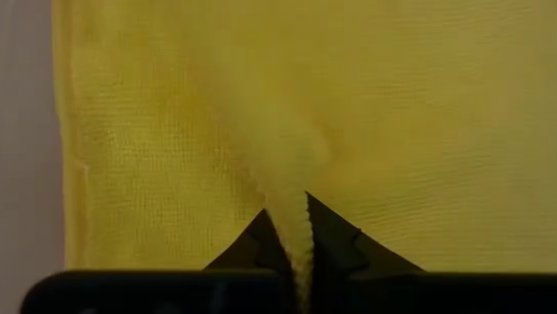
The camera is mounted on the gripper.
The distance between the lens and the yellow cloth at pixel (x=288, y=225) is 0.080 meters.
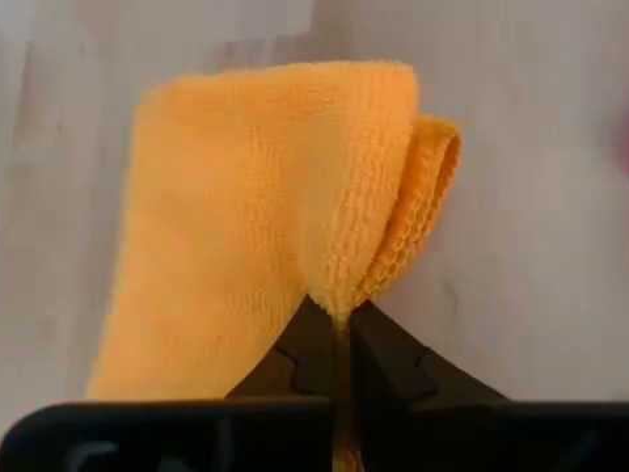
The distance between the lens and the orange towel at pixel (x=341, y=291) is 0.096 meters.
